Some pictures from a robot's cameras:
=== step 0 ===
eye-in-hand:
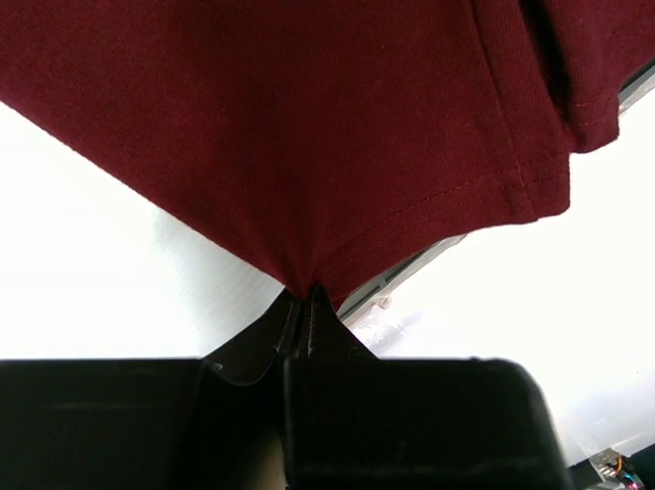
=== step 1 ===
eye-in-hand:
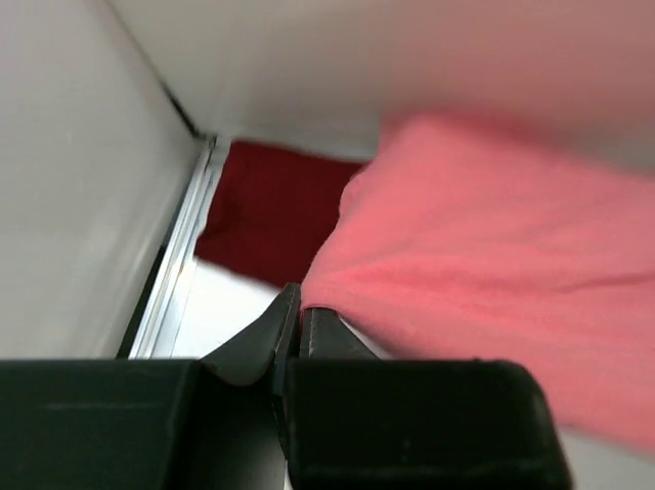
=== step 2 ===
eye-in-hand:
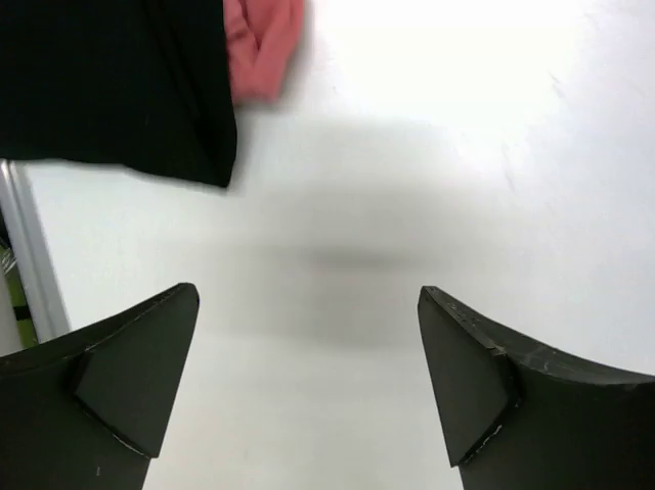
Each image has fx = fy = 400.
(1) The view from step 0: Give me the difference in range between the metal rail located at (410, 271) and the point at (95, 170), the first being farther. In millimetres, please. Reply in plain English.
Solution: The distance from the camera to the metal rail located at (410, 271) exceeds that to the point at (95, 170) by 55 millimeters.
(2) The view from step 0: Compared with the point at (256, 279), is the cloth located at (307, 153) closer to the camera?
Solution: yes
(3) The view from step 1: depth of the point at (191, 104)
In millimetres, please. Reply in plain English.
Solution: The distance between the camera and the point at (191, 104) comes out to 598 millimeters.
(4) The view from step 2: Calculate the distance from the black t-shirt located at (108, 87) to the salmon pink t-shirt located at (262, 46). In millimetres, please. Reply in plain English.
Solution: The black t-shirt located at (108, 87) and the salmon pink t-shirt located at (262, 46) are 112 millimeters apart.
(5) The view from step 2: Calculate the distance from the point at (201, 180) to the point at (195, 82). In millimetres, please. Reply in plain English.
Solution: The distance from the point at (201, 180) to the point at (195, 82) is 65 millimeters.
